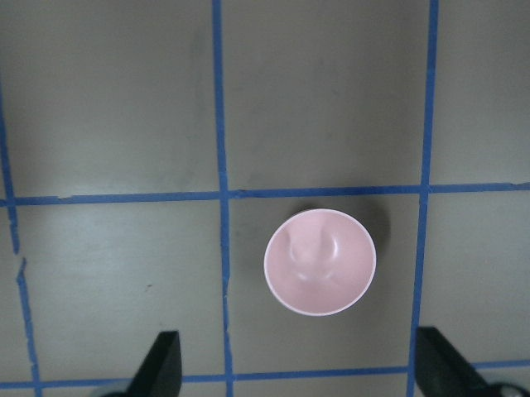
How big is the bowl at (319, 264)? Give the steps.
True size ~ 11.9 cm
Edges: (264, 262), (375, 262)
Size in the image = 375 - 264 = 111 px
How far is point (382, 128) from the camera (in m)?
0.434
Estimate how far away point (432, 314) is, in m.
0.481
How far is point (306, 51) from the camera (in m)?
0.415
